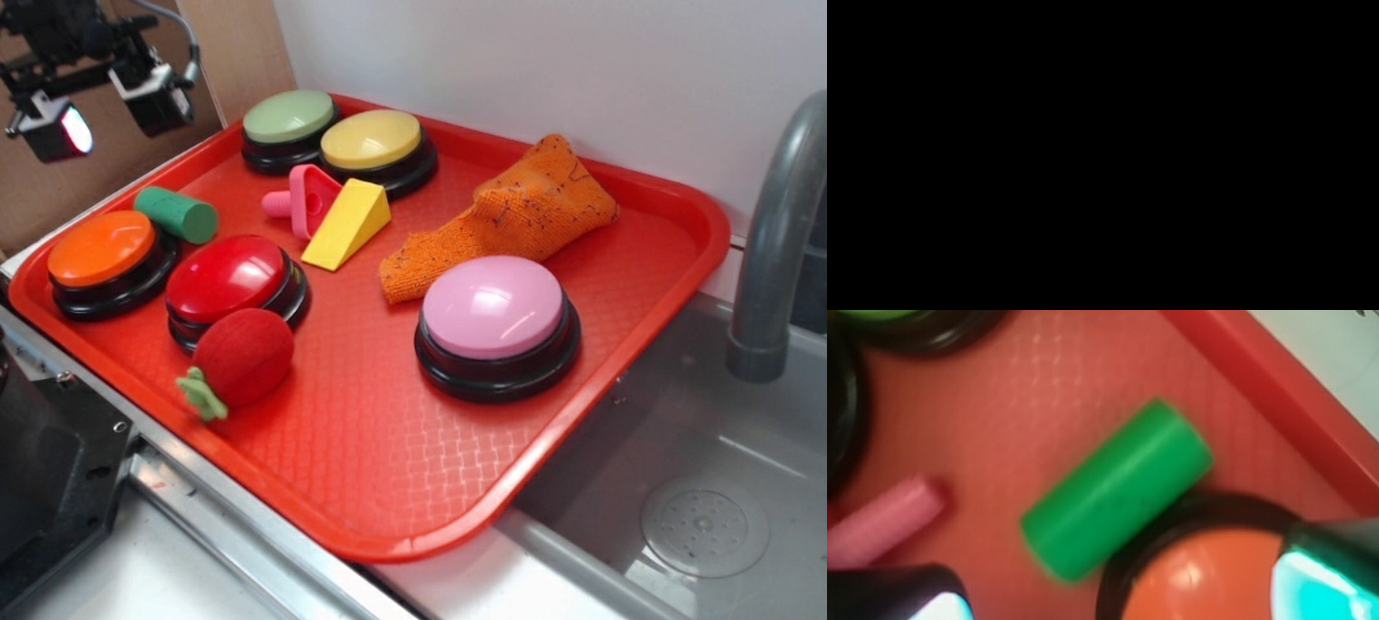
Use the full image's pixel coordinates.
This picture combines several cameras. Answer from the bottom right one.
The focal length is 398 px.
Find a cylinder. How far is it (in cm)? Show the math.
Pixel: (1115, 487)
Edge pixels: (1038, 561), (1192, 426)
Size in pixels = sqrt((1192 - 1038)^2 + (561 - 426)^2) = 205 px
Physical size: about 6.1 cm
Distance from the camera = focal length * physical size / size in pixels = 398 * 6.1 / 205 = 11.8 cm
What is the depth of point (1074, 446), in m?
0.148
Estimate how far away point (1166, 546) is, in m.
0.117
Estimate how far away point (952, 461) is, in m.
0.151
